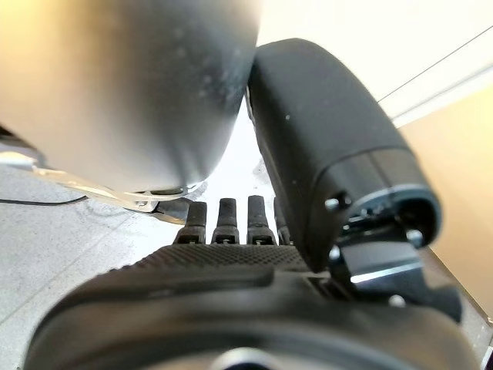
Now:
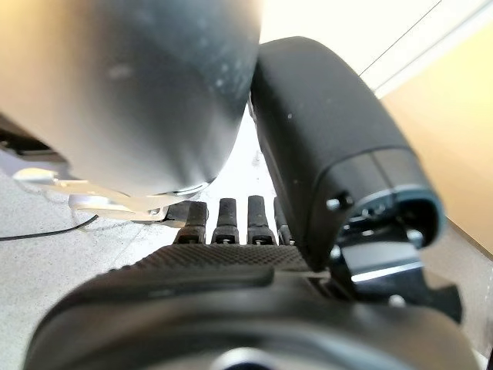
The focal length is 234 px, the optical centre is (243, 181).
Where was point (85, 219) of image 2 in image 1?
[78, 196]
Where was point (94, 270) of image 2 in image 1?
[75, 248]
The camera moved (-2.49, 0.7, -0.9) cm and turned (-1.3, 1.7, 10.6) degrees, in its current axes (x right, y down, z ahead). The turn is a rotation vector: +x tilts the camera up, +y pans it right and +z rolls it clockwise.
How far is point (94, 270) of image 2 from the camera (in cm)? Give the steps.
Match in image 1: (75, 248)
Lens distortion: small
Without the rotation = (75, 248) rotated by (1.3, -1.7, -10.6) degrees = (81, 274)
Parallax in x = 81 - 94 = -13 px
Pixels from centre = 81 - 243 = -162 px
Depth = (focal length × move right - pixels from centre × move ahead) / parallax = (234 × (-2.49) - (-162) × (-0.9)) / (-13) = (-582.66 - 145.8) / (-13) = -728.46 / (-13) = 56.0 cm
